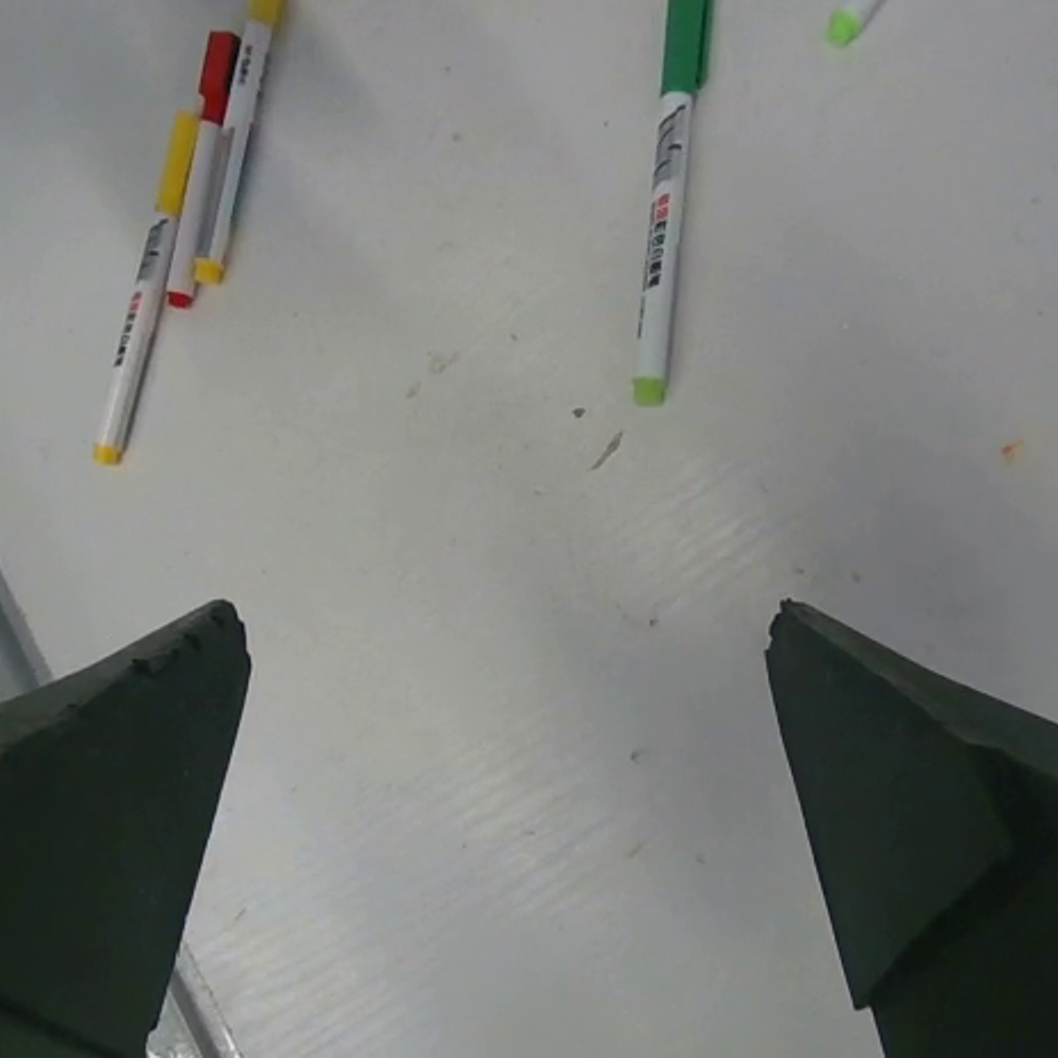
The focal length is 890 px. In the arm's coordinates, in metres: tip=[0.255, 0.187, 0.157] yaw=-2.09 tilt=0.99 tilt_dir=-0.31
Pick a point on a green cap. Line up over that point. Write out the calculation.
Green cap: pixel (687, 21)
Spot straight below the gripper: (641, 604)
Offset right in the picture ≈ 0.017 m
Offset up in the picture ≈ 0.186 m
Picture right, in the arm's axes = (cos(yaw), sin(yaw)) = (cos(-2.09), sin(-2.09)) = (-0.496, -0.868)
Picture up, in the arm's axes = (-sin(yaw), cos(yaw)) = (0.868, -0.496)
Move = offset right × picture right + offset up × picture up = 0.017 × (-0.496, -0.868) + 0.186 × (0.868, -0.496) = (0.153, -0.107) m
New position = tip + move = (0.255, 0.187) + (0.153, -0.107) = (0.408, 0.080) m
Distance to move = √(0.153² + (-0.107)²) = 0.187 m
Lined up already (within 0.02 m)? 0.187 ≥ 0.02, so no
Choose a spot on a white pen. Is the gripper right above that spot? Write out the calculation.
White pen: pixel (256, 21)
Spot straight below the gripper: (641, 604)
Offset right in the picture ≈ -0.143 m
Offset up in the picture ≈ 0.216 m
Picture right, in the arm's axes = (cos(yaw), sin(yaw)) = (cos(-2.09), sin(-2.09)) = (-0.496, -0.868)
Picture up, in the arm's axes = (-sin(yaw), cos(yaw)) = (0.868, -0.496)
Move = offset right × picture right + offset up × picture up = -0.143 × (-0.496, -0.868) + 0.216 × (0.868, -0.496) = (0.258, 0.017) m
New position = tip + move = (0.255, 0.187) + (0.258, 0.017) = (0.513, 0.204) m
Distance to move = √(0.258² + 0.017²) = 0.259 m
Lined up (within 0.02 m)? 0.259 ≥ 0.02, so no
